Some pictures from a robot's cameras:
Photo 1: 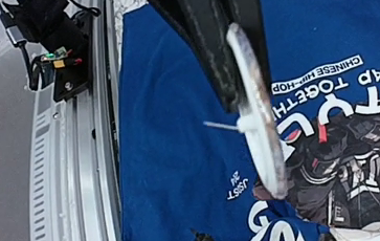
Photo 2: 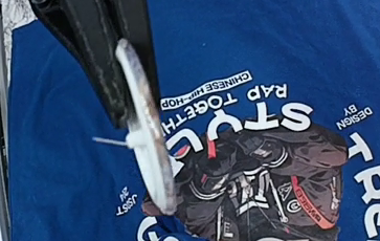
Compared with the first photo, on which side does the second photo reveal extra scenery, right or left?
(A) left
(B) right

B

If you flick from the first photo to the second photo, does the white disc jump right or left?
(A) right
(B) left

B

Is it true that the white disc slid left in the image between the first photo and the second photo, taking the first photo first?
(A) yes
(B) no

A

